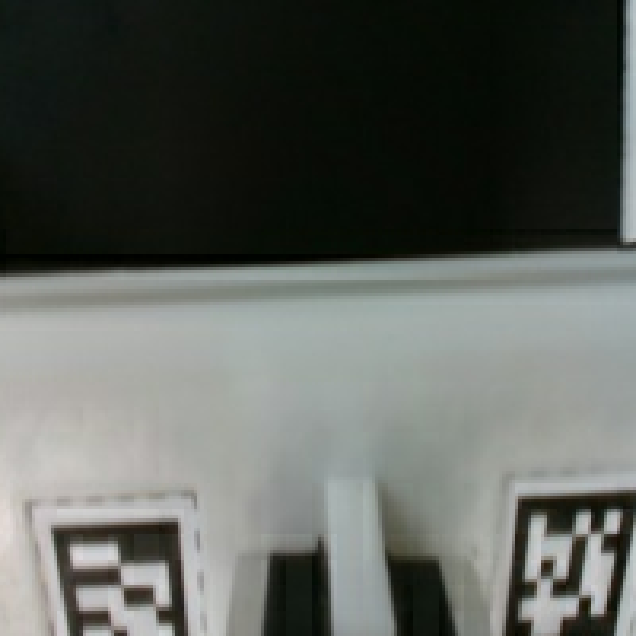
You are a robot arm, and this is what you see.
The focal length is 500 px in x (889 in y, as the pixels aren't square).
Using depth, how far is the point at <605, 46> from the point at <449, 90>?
It comes to 39 millimetres.
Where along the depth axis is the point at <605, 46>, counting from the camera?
126 millimetres, roughly.
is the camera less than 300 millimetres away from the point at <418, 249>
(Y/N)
Y
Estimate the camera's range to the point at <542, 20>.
Somewhere near 124 millimetres.
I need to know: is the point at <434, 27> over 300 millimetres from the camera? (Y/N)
N
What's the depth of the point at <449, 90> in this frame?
I'd estimate 127 millimetres.
